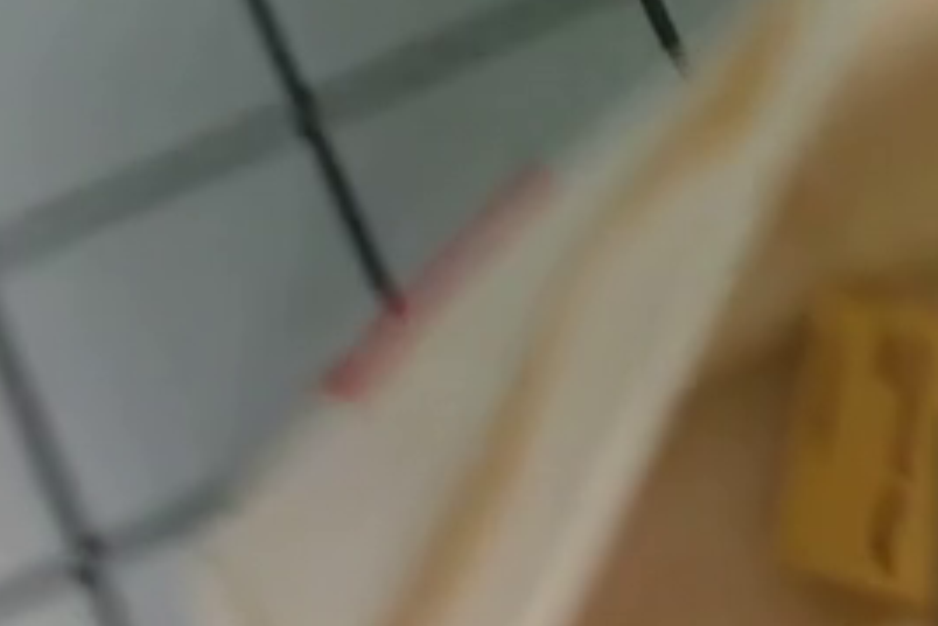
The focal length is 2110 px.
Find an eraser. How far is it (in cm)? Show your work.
Location: (876, 449)
Edge pixels: (829, 589), (917, 308)
Size in the image = √((917 − 829)² + (589 − 308)²) = 294 px
Actual size ≈ 3.8 cm
Depth = focal length × actual size / size in the image = 2110 × 3.8 / 294 = 27.3 cm
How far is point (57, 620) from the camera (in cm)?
28.3
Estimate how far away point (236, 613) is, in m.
0.259
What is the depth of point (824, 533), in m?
0.277
